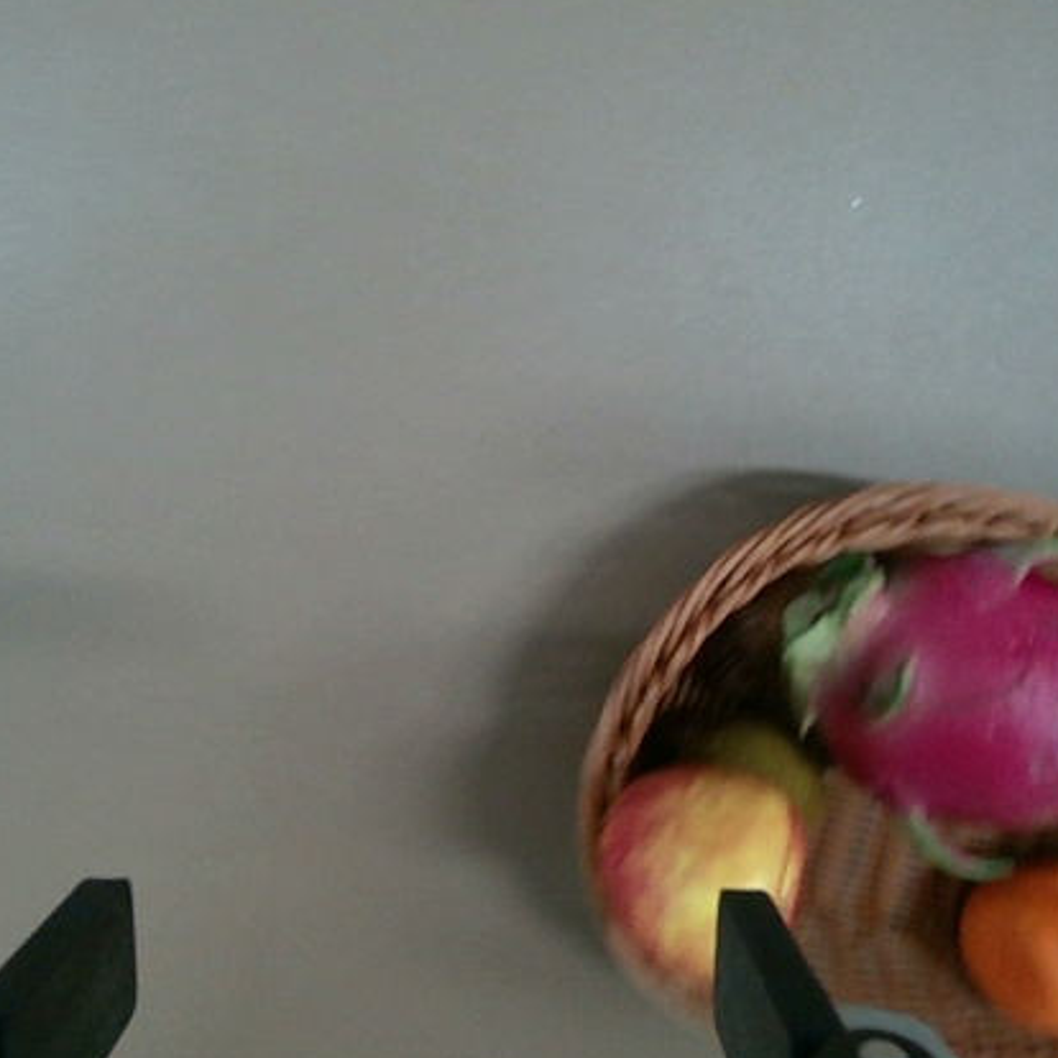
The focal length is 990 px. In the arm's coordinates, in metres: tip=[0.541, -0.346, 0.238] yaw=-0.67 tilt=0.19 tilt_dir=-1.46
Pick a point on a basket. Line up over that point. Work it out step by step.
Basket: at (670, 652)
Spot straight below the gripper: (378, 591)
Offset right in the picture ≈ 0.101 m
Offset up in the picture ≈ -0.011 m
Picture right, in the arm's axes = (cos(yaw), sin(yaw)) = (cos(-0.67), sin(-0.67)) = (0.784, -0.621)
Picture up, in the arm's axes = (-sin(yaw), cos(yaw)) = (0.621, 0.784)
Move = offset right * picture right + offset up * picture up = 0.101 * (0.784, -0.621) + (-0.011) * (0.621, 0.784) = (0.072, -0.071) m
New position = tip + move = (0.541, -0.346) + (0.072, -0.071) = (0.613, -0.417) m
Length of the move = sqrt(0.072^2 + (-0.071)^2) = 0.101 m
Lined up before the move (within 0.02 m)? 0.101 >= 0.02, so no
